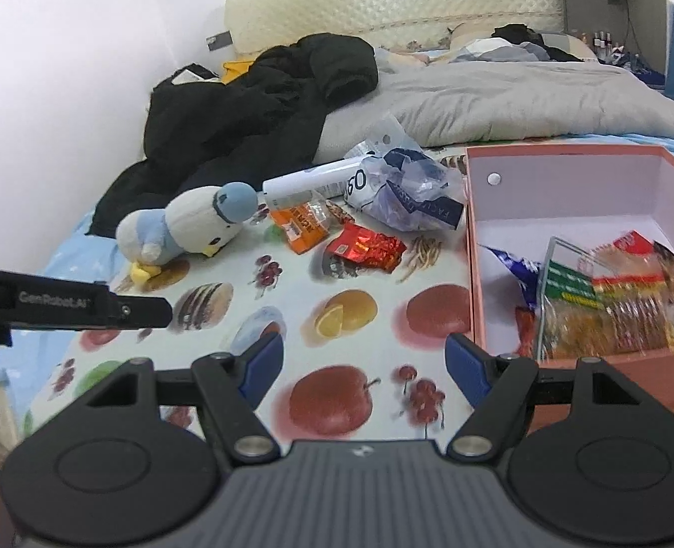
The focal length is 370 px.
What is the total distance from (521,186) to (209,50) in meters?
2.134

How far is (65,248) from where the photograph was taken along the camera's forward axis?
796mm

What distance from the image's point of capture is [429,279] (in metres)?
0.447

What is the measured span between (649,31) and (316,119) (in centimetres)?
179.8

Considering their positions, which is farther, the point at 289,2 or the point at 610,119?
the point at 289,2

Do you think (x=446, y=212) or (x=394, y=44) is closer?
(x=446, y=212)

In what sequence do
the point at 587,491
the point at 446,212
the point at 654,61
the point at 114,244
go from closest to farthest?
the point at 587,491 → the point at 446,212 → the point at 114,244 → the point at 654,61

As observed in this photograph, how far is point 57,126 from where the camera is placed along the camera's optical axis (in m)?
1.140

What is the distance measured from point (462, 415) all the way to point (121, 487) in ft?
1.018

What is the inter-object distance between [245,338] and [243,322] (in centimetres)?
2.9

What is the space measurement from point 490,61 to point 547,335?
1113mm

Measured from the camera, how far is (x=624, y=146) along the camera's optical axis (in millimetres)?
366

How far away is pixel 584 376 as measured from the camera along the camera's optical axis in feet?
0.235

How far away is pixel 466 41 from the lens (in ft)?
4.505

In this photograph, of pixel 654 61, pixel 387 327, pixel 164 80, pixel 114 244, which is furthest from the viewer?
pixel 164 80

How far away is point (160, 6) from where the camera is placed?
1671 mm

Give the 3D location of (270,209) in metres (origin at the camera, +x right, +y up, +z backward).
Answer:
(-0.116, 0.110, -0.634)

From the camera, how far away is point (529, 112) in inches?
24.91

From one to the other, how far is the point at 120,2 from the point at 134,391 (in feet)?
7.335

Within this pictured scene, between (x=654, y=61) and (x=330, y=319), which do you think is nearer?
(x=330, y=319)

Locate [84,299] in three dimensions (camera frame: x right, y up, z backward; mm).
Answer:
(-110, -13, -135)

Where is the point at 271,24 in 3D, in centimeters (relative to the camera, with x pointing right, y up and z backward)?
(-37.5, 131.6, -163.9)

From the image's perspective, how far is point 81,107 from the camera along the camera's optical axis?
1257 mm
